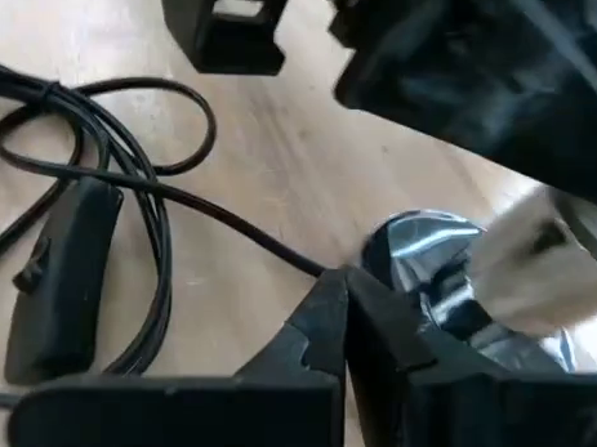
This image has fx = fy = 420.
By my estimate, the surface at (359, 241) is 8.1 inches from the camera.
The distance between the lens and the surface at (191, 156) is 8.3 inches.
In this image, the depth of the surface at (250, 191) is roughly 8.2 inches.
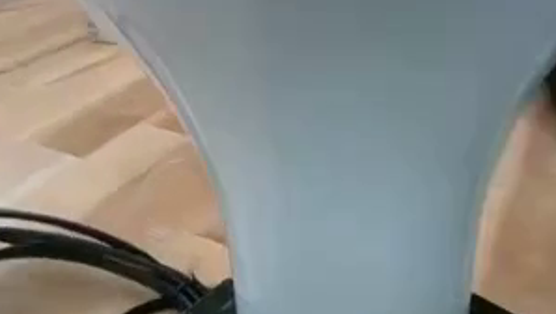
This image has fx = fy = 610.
By my estimate, the surface at (443, 174) is 2.6 inches from the camera.
The distance between the lens and the lightbulb at (351, 105) is 2.4 inches.
In this image, the depth of the surface at (41, 25) is roughly 19.8 inches.
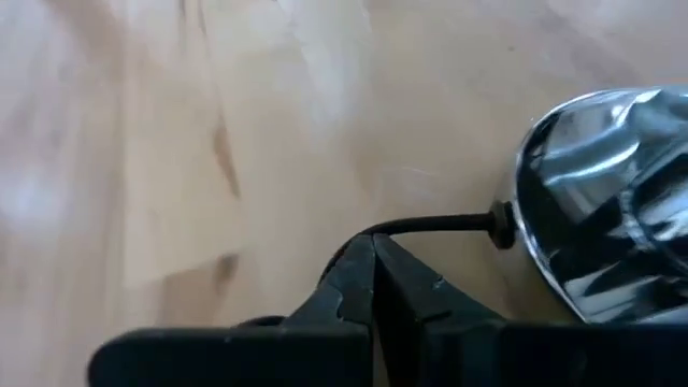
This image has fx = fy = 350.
By my estimate, the surface at (474, 288) is 4.3 inches from the camera.
The distance between the lens and the surface at (621, 335) is 1.4 inches.
In this image, the depth of the surface at (364, 262) is roughly 3.2 inches.
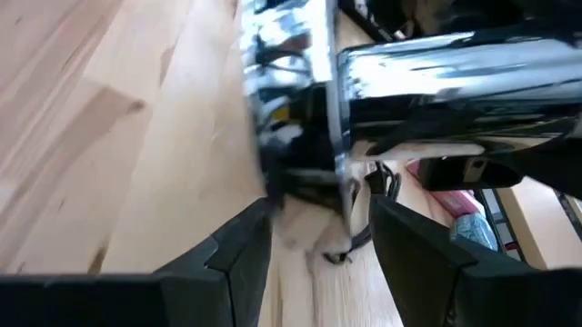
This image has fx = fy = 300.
By my estimate, the surface at (473, 281) is 2.2 inches from the camera.
The distance between the lens and the surface at (88, 37) is 7.4 inches.
In this image, the depth of the surface at (233, 26) is roughly 11.8 inches.
